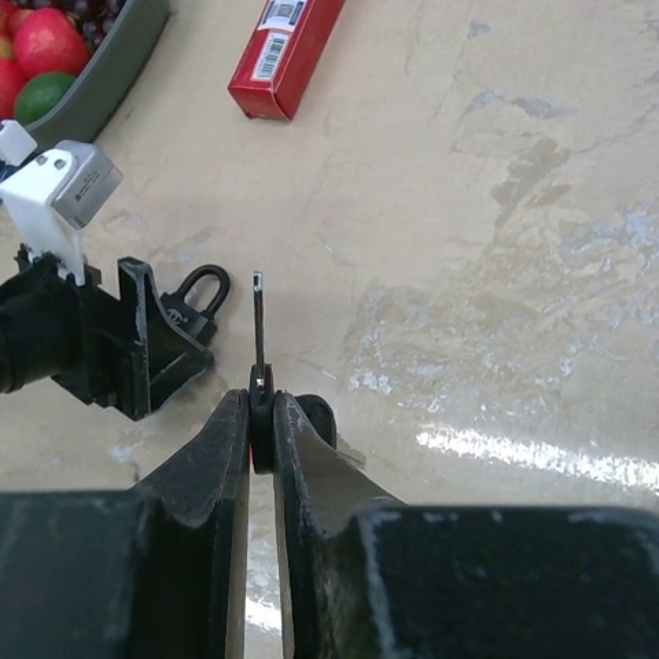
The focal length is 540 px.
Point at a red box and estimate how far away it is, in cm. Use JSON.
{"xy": [288, 40], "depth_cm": 44.1}
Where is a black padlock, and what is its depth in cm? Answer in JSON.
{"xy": [194, 321], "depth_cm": 41.3}
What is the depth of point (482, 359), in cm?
34.4
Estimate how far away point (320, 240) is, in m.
0.42
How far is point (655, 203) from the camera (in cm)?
33.5
